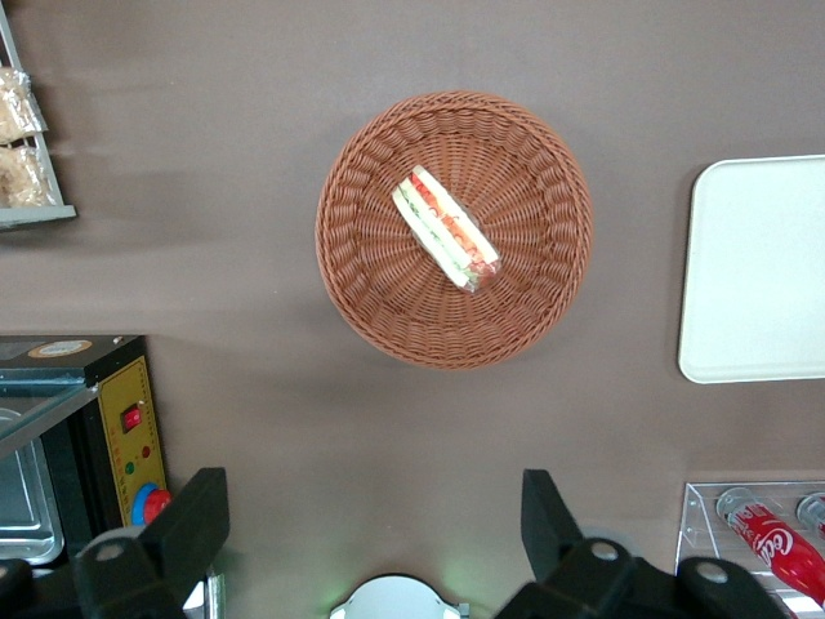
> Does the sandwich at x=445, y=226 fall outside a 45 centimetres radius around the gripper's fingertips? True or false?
False
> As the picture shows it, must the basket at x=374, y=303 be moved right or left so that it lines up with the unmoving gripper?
right
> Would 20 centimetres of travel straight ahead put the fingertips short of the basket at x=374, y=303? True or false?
True
